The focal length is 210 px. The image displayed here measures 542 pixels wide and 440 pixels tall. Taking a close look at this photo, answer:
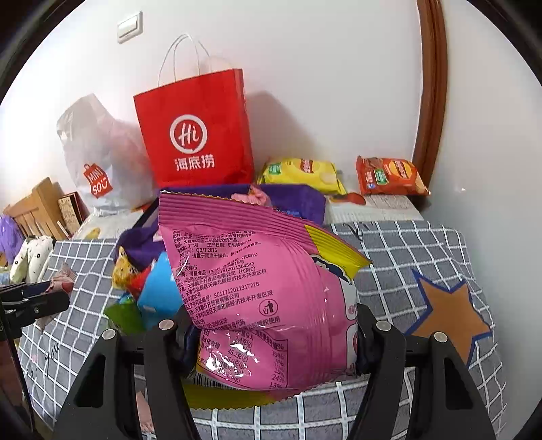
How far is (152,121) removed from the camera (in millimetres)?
332

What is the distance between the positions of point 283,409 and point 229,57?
2.044 feet

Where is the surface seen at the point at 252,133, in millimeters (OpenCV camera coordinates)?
(-57, -241, 477)

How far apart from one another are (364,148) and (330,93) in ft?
0.565

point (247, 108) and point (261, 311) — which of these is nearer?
point (261, 311)

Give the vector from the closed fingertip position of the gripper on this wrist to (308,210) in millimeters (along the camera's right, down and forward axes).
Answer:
(55, -71, 225)

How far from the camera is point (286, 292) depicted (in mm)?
74

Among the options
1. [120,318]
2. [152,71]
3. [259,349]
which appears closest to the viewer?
[259,349]

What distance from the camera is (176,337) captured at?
68mm

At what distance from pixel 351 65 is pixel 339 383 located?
59.2 cm

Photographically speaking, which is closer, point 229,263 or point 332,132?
point 229,263

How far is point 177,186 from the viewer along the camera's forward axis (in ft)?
1.422

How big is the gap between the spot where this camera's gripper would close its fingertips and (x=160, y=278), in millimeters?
161

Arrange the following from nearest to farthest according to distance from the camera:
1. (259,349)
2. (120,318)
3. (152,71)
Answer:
(259,349) < (120,318) < (152,71)

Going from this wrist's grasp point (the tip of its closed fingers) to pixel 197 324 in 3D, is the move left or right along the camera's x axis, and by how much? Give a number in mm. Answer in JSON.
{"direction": "left", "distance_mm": 31}

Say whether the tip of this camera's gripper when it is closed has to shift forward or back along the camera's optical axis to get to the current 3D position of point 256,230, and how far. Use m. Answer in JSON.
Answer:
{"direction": "back", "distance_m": 0.039}

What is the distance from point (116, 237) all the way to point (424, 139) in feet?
2.633

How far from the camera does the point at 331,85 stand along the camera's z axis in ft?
1.296

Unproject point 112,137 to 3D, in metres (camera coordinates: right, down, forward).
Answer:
(-0.364, -0.208, 0.326)

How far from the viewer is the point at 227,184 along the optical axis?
42.4cm

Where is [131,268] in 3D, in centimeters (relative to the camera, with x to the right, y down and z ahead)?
(-20.8, 5.6, 24.6)

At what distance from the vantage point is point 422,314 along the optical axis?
210mm

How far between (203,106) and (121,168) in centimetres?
23.9

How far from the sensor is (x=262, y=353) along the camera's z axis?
0.211ft

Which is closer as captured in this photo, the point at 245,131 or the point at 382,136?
the point at 245,131

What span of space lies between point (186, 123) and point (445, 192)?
2.073 ft

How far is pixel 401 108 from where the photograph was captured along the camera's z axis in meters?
0.408
